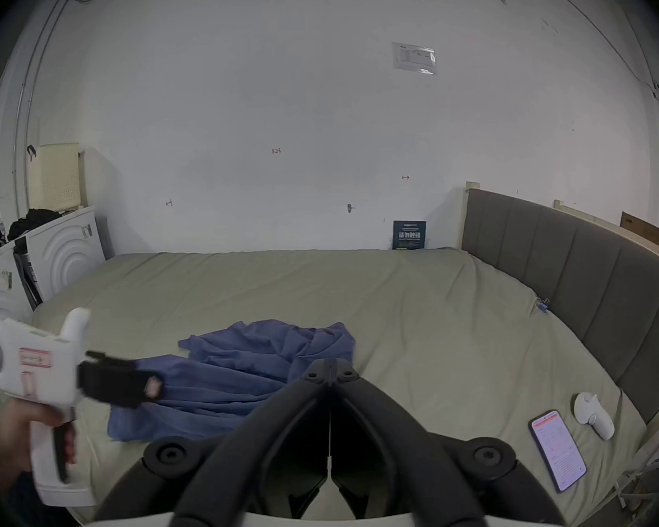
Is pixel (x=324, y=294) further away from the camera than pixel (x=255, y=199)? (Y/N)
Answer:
N.
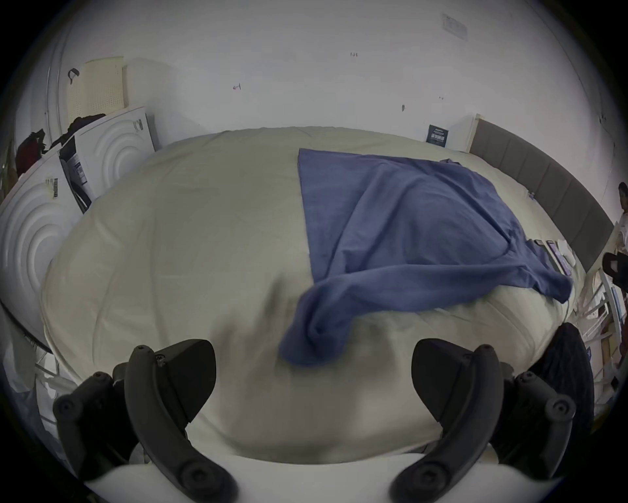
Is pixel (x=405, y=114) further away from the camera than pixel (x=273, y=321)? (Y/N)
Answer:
Y.
